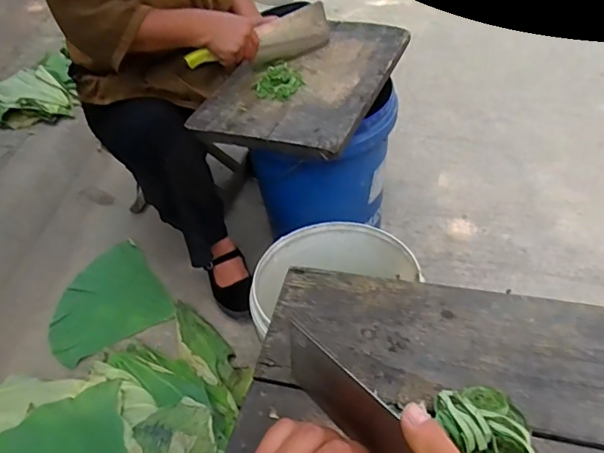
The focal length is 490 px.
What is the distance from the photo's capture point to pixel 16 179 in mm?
1428

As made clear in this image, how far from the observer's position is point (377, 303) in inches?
18.77

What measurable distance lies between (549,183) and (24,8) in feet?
6.787

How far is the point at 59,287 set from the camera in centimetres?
119.0

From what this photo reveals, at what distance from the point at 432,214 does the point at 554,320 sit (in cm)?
83.4

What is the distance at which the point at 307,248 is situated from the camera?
87.9 cm

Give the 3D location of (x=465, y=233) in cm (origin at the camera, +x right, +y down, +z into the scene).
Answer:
(39.8, 1.7, 120.3)

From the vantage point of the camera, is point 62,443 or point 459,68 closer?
point 62,443

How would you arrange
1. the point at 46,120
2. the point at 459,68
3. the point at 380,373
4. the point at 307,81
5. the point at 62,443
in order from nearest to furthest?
the point at 380,373 → the point at 62,443 → the point at 307,81 → the point at 46,120 → the point at 459,68

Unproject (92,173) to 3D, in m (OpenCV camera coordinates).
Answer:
(-0.638, -0.163, 1.510)

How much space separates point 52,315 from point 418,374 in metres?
0.985

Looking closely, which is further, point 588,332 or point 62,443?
point 62,443

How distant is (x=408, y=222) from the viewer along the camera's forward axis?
1248 millimetres

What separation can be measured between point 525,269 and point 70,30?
1.023 metres

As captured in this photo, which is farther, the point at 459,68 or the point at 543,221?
the point at 459,68

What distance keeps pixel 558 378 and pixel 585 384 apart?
2.1 cm

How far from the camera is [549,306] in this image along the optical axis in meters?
0.461

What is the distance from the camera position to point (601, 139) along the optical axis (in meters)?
1.443

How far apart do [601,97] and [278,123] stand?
1.287m

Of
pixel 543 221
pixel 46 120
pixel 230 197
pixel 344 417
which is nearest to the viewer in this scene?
pixel 344 417

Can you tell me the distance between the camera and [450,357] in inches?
16.92

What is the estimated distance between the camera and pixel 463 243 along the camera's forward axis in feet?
3.868

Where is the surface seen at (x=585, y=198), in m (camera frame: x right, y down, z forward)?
(0.735, -0.073, 1.284)
